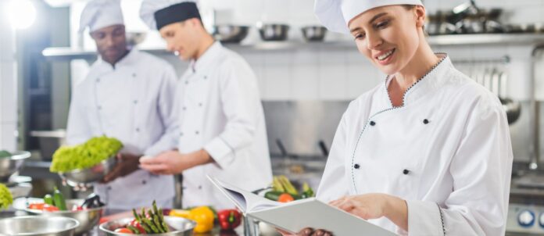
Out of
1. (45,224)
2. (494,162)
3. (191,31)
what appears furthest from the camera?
(191,31)

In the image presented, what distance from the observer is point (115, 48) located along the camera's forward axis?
3.97 m

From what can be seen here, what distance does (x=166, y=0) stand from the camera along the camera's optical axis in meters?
3.41

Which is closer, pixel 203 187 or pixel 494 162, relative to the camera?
pixel 494 162

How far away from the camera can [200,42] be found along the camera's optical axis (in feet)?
11.5

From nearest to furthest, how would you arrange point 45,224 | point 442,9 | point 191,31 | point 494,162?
point 494,162 < point 45,224 < point 191,31 < point 442,9

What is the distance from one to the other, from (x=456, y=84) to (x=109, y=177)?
2284mm

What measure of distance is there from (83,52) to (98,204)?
3.18 meters

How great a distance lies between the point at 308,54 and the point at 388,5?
11.5ft

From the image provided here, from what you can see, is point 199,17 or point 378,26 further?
point 199,17

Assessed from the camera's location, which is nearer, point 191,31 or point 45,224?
point 45,224

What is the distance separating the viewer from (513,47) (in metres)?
4.68

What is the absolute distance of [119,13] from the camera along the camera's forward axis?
12.7 feet

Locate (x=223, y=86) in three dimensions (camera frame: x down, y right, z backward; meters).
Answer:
(-0.16, -0.25, -3.44)

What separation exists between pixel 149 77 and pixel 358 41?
2353 millimetres

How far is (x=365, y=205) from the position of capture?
1.56 m

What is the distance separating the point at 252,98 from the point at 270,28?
158 centimetres

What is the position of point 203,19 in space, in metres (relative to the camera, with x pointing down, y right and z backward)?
(-0.80, -0.56, -5.47)

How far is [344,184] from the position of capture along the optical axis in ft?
6.84

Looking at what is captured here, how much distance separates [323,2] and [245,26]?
308 centimetres

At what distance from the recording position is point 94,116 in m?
4.09

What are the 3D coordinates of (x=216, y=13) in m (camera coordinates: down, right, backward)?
(-0.85, -0.45, -5.41)

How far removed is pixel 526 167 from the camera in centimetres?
466
